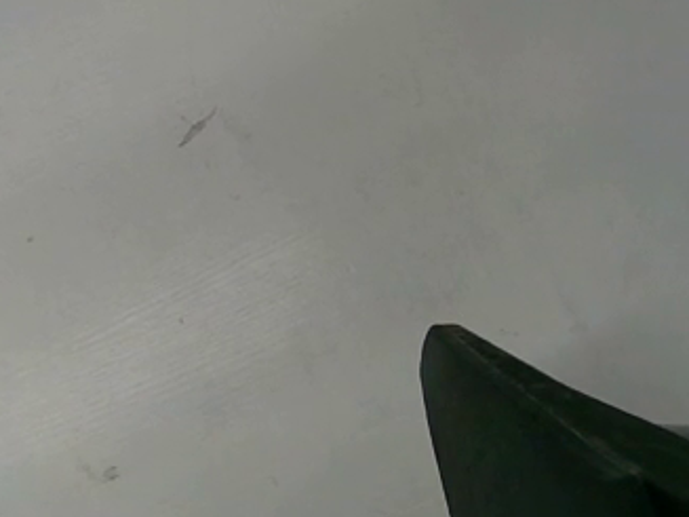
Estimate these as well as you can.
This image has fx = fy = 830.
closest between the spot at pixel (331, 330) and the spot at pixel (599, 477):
the spot at pixel (599, 477)
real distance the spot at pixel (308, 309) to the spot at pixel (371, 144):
9.6 centimetres
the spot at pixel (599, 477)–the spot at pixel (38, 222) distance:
39.4 centimetres
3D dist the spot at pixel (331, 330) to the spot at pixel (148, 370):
9.7 centimetres
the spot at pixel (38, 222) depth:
42.9 centimetres
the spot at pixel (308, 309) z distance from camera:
43.2 centimetres
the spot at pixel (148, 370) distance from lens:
41.9 centimetres
